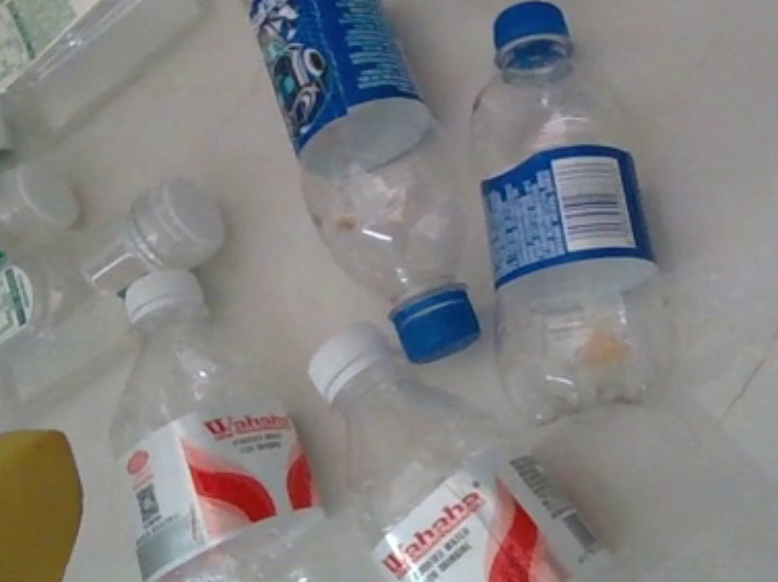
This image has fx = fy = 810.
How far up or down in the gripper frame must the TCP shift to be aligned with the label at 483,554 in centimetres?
Down: 14.0 cm.
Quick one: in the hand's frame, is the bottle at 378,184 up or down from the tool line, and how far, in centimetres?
Down: 6.8 cm.
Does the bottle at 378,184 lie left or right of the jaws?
Left.
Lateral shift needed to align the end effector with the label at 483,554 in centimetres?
Right: 0.2 cm.
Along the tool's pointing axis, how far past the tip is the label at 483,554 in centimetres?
10.1 cm.
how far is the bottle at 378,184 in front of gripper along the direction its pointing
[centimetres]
20.9 cm.
